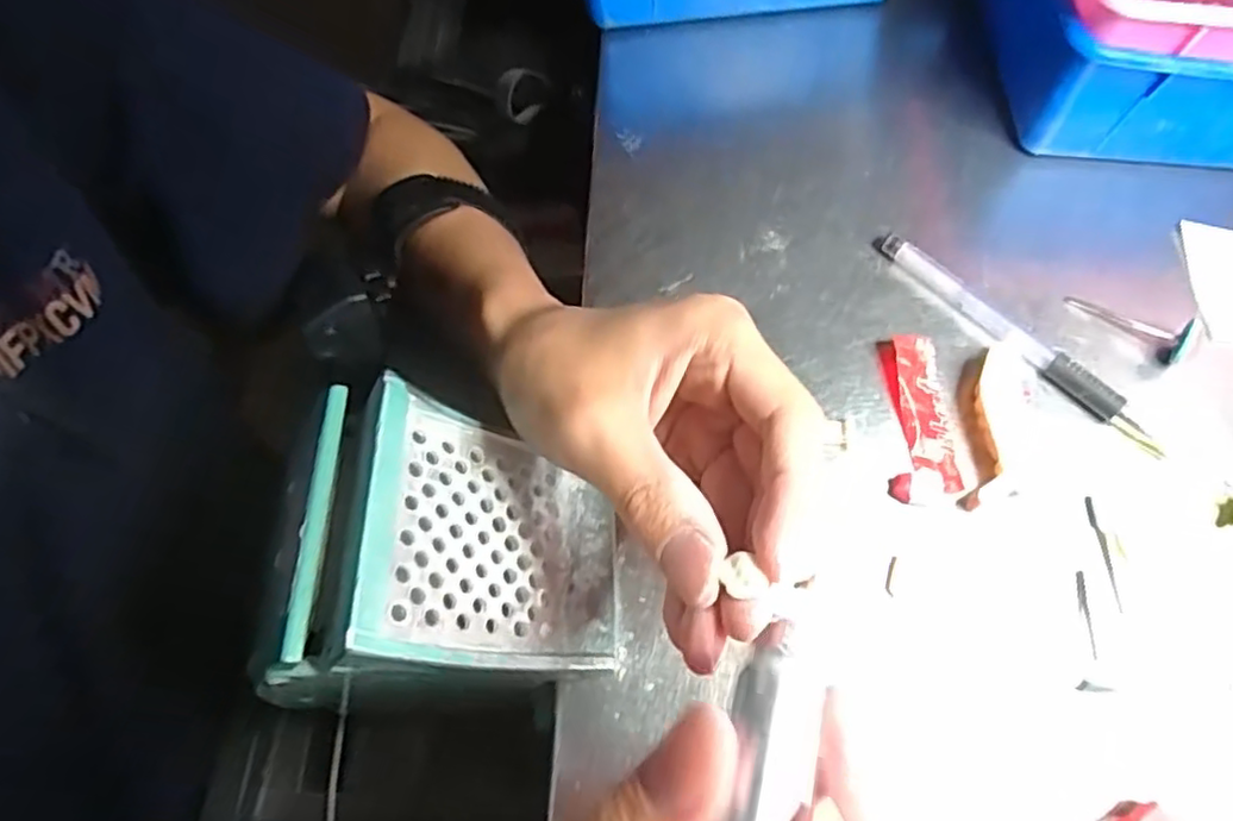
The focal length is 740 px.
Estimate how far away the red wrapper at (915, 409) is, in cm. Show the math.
Opposite edges: (911, 335), (928, 504)
Actual span across the view ≈ 6.3 cm
Span in the image = √((928 - 911)² + (504 - 335)²) = 170 px
Depth = focal length · actual span / span in the image = 740 · 6.3 / 170 = 27.4 cm
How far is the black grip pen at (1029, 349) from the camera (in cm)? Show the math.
Opposite edges: (875, 241), (1162, 447)
Actual span across the view ≈ 14.0 cm
Span in the image = √((1162 - 875)² + (447 - 241)²) = 353 px
Depth = focal length · actual span / span in the image = 740 · 14.0 / 353 = 29.3 cm
